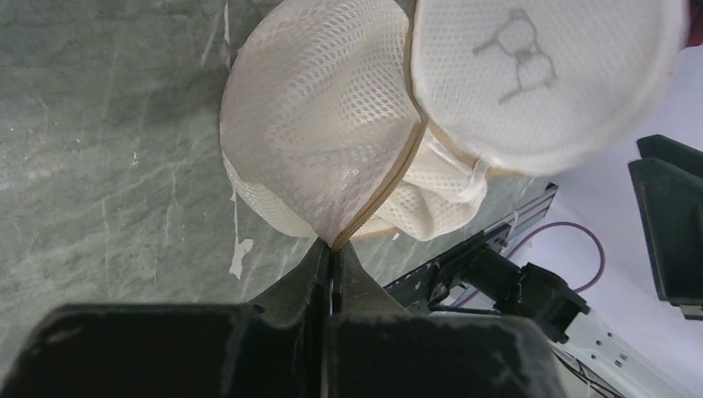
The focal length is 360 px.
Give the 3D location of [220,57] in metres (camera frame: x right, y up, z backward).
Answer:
(-0.063, 0.070, -0.173)

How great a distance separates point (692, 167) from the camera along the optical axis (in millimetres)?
219

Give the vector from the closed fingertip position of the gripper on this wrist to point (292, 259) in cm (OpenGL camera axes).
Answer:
(-4.0, -2.8, -13.2)

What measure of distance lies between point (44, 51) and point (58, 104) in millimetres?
20

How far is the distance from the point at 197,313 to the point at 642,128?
728mm

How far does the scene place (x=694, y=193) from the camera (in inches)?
7.21

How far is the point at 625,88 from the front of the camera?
0.664ft

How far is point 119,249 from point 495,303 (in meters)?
0.495

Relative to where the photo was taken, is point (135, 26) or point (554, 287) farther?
point (554, 287)

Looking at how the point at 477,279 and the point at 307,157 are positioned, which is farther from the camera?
the point at 477,279

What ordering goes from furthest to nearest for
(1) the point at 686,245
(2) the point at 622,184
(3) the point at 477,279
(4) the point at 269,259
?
(2) the point at 622,184 > (3) the point at 477,279 > (4) the point at 269,259 > (1) the point at 686,245

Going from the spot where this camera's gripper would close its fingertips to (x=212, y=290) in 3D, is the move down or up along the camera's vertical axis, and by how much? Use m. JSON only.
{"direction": "down", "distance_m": 0.043}

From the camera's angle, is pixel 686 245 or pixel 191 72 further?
pixel 686 245

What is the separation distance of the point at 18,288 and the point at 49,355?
0.186m

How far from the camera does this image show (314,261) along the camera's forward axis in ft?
0.364

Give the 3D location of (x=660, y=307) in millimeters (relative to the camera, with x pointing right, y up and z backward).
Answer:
(531, -182, -607)

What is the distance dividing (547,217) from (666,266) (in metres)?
0.586

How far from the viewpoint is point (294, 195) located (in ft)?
0.471

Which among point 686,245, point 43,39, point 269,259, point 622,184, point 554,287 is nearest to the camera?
point 43,39

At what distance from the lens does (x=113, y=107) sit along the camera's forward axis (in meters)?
0.154

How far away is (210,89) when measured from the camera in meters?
0.178

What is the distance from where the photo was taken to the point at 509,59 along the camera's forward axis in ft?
0.705

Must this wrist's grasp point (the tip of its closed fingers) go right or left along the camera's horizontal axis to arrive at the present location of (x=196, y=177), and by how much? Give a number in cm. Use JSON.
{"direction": "left", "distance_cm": 7.9}

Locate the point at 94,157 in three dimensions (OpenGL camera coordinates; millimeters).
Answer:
(-115, 20, -158)

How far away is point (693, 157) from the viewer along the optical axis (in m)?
0.218

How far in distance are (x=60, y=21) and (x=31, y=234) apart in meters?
0.092

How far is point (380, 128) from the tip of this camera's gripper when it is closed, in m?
0.058
